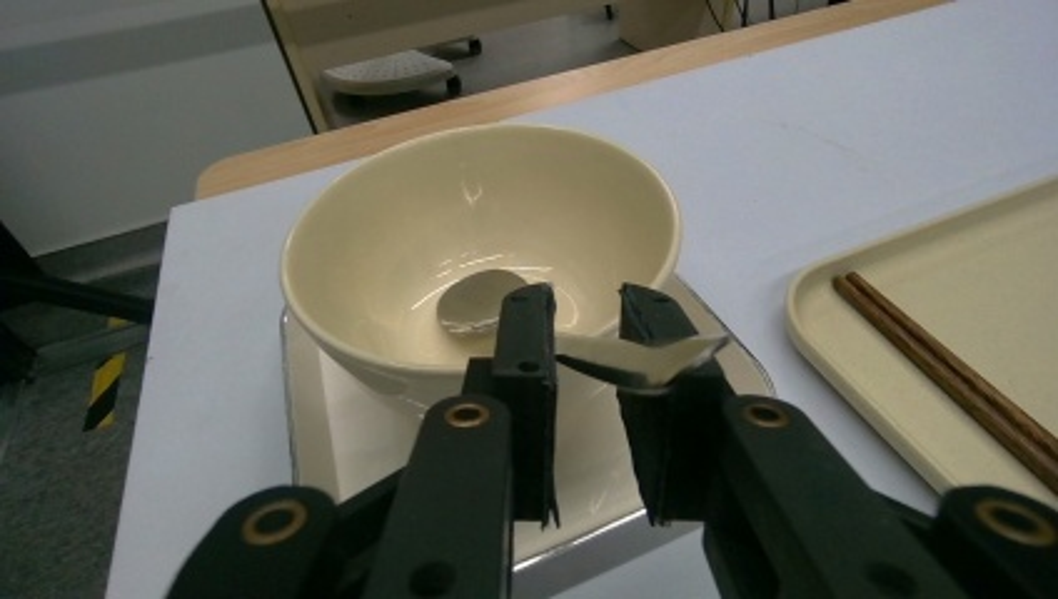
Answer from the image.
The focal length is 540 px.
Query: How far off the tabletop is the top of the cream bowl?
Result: It reaches 6.8 cm.
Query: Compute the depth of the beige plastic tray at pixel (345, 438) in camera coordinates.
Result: Around 19.0 cm.
